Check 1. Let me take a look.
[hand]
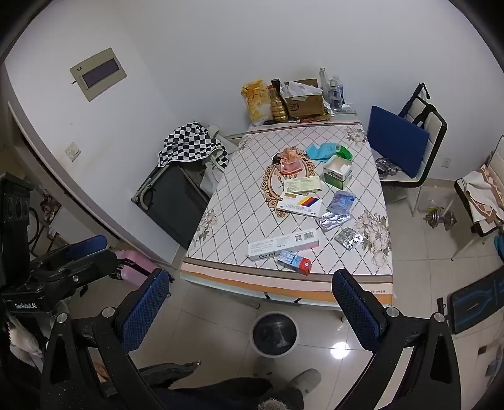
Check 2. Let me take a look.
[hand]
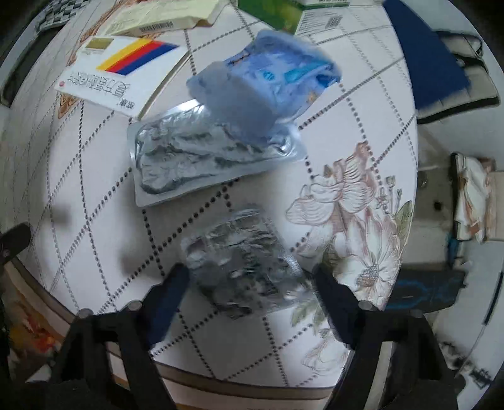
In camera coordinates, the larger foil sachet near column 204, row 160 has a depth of 11.3cm.
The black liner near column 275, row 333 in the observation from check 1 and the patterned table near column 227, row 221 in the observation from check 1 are 74.2cm apart.
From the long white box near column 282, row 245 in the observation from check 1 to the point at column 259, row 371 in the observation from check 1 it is 92.6cm.
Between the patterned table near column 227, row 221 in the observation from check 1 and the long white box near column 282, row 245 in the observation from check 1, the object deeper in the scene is the patterned table.
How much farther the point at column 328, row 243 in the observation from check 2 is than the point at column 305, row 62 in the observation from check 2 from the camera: 3.8cm.
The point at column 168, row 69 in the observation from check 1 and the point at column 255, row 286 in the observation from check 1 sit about 151.2cm from each other.
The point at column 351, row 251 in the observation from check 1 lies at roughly 49.6cm from the camera.
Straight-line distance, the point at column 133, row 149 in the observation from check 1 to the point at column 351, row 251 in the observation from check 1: 140.5cm.
